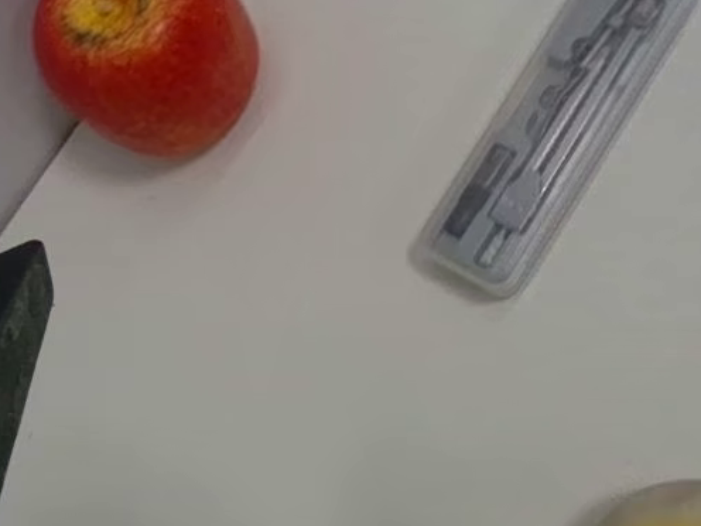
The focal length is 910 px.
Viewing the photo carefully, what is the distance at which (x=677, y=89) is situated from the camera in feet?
1.019

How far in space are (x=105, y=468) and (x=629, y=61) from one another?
240 mm

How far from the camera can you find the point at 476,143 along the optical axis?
32.1 cm

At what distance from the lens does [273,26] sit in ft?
1.235

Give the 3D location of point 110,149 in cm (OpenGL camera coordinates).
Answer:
(-10.2, 4.8, -38.5)

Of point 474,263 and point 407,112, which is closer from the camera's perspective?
point 474,263

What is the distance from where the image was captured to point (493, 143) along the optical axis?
316 millimetres

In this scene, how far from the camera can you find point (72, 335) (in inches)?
14.41

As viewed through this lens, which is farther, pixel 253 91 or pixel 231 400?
pixel 253 91

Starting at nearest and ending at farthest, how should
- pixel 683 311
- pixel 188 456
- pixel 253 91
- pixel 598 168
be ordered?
pixel 683 311, pixel 598 168, pixel 188 456, pixel 253 91

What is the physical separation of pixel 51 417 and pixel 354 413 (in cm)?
12.9

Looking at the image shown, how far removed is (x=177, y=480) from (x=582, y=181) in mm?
179

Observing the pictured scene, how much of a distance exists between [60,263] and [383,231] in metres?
0.142

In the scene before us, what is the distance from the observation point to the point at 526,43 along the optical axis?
33.5 centimetres

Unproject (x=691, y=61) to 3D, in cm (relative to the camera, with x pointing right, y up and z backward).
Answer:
(11.4, 6.7, -31.2)

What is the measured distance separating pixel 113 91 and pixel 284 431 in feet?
0.436

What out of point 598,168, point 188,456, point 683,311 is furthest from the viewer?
point 188,456

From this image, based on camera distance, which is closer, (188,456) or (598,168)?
(598,168)

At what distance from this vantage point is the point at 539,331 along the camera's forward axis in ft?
0.991

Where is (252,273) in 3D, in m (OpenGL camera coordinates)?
(-0.037, -0.004, -0.345)

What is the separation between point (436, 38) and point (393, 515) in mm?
176

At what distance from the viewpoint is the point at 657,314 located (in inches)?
11.46

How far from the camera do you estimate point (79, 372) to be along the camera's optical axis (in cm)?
36.0
